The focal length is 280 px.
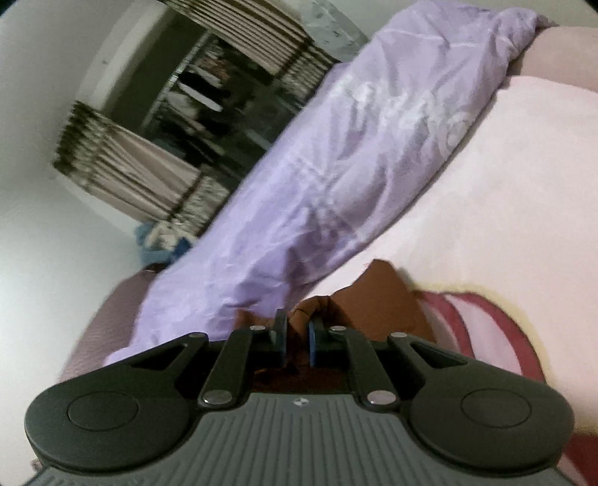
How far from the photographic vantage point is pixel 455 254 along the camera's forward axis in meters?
0.252

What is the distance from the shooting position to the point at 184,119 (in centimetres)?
264.9

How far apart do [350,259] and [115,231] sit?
3.013m

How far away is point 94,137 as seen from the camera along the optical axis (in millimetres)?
2013

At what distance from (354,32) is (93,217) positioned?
3.103 m

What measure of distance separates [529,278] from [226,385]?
0.233m

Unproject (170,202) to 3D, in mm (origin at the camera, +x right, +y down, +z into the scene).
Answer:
(-1198, -427, 2338)

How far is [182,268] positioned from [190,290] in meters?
0.940

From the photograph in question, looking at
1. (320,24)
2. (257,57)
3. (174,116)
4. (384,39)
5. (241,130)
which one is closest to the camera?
(384,39)

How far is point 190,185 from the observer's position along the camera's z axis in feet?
7.630

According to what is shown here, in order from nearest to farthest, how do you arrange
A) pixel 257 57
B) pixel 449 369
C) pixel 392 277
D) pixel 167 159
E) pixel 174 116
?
pixel 449 369, pixel 392 277, pixel 257 57, pixel 167 159, pixel 174 116

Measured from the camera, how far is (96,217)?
2458mm

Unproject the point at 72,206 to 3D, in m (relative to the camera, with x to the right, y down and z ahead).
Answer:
(-2.493, -0.458, 2.257)

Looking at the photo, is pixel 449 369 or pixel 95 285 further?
pixel 95 285

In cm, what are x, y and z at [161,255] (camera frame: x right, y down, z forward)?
(-134.6, 6.2, 246.2)

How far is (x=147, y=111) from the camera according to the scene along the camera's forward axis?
2492 mm

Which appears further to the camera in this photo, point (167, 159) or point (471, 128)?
point (167, 159)

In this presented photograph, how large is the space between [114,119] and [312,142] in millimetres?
3034

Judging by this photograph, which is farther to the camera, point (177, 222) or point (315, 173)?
point (177, 222)

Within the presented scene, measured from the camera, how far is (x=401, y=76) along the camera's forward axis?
1.433 ft

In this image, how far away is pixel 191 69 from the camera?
2.405m

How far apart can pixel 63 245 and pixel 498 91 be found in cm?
304.5

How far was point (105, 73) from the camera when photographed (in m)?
1.857
